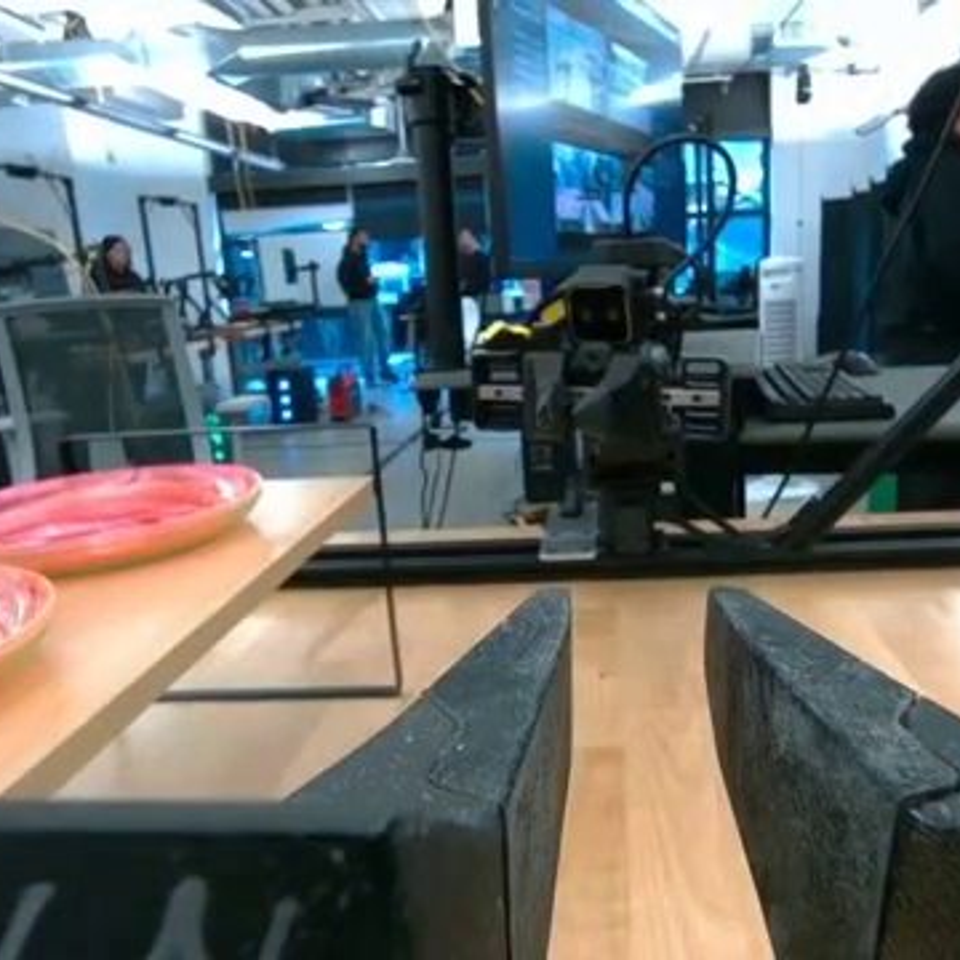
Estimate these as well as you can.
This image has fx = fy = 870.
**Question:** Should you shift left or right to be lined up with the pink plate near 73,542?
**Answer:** It's left for the pink plate near 73,542.

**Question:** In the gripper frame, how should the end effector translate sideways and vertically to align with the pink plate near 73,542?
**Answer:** You'd move 22.2 cm left and 9.3 cm down.

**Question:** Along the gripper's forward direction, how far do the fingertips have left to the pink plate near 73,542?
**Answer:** 24.2 cm forward.

